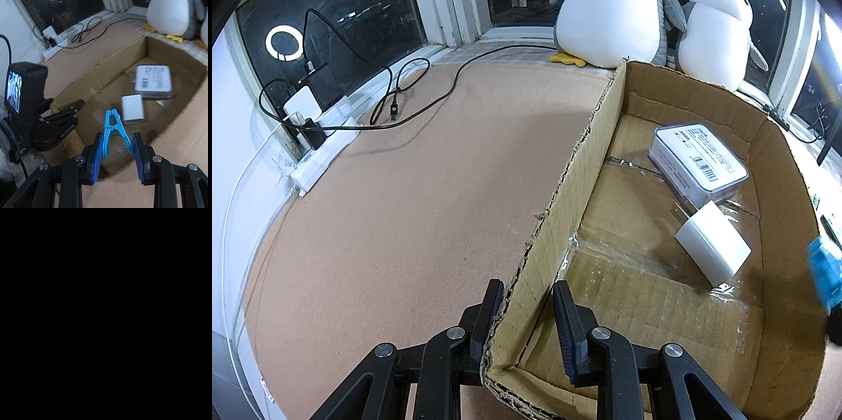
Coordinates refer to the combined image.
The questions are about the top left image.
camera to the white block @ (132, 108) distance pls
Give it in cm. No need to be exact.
Close to 20 cm.

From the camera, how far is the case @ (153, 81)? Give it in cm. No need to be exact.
20 cm from the camera.

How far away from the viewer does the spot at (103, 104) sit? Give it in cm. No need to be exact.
Depth: 25 cm.

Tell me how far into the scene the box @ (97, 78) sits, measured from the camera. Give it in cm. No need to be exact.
Looks like 25 cm.

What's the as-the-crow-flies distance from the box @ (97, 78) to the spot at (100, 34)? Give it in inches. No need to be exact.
Approximately 11 in.

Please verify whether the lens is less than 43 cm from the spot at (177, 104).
yes

